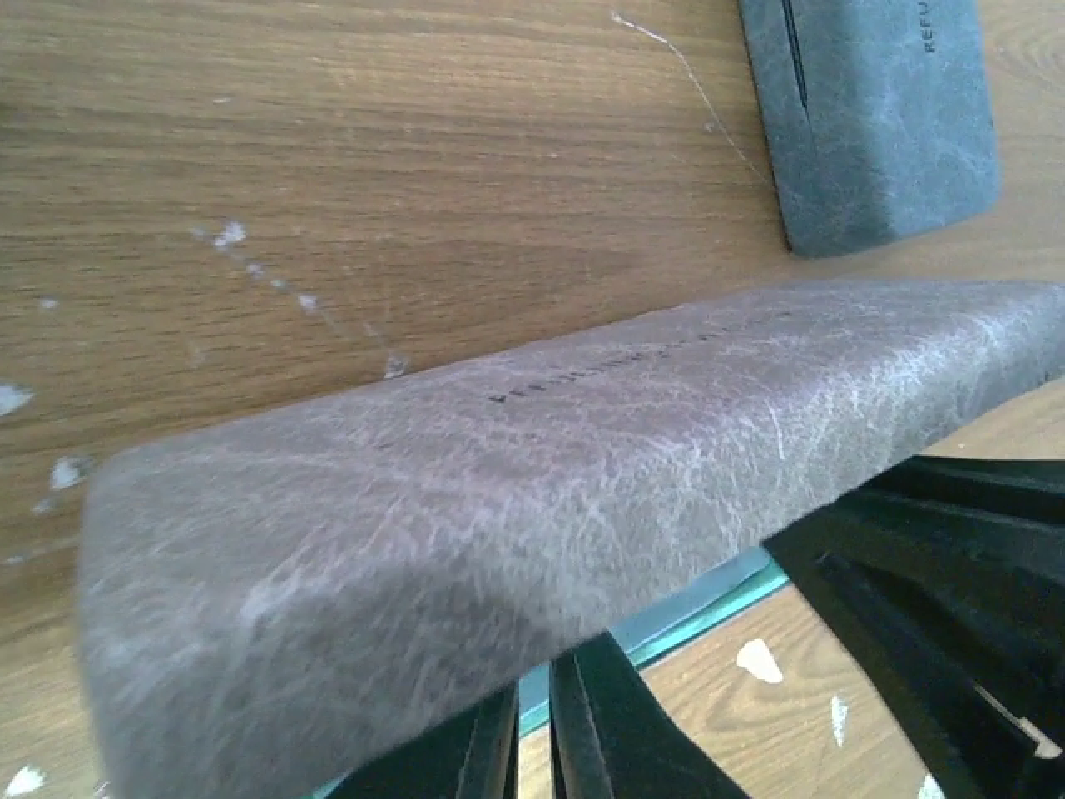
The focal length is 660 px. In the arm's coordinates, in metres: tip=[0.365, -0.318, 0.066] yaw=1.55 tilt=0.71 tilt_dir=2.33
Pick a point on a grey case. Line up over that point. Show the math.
Grey case: at (874, 100)
Where the gripper would land: (407, 573)
Error right in the picture ≈ 0.113 m
Error up in the picture ≈ 0.114 m
Picture right, in the arm's axes = (cos(yaw), sin(yaw)) = (cos(1.55), sin(1.55)) = (0.021, 1.000)
Picture up, in the arm's axes = (-sin(yaw), cos(yaw)) = (-1.000, 0.021)
Move = error right · picture right + error up · picture up = 0.113 · (0.021, 1.000) + 0.114 · (-1.000, 0.021) = (-0.112, 0.115) m
New position = tip + move = (0.365, -0.318) + (-0.112, 0.115) = (0.253, -0.203) m
Distance to move = √((-0.112)² + 0.115²) = 0.161 m
Lined up already (within 0.02 m)? 0.161 ≥ 0.02, so no
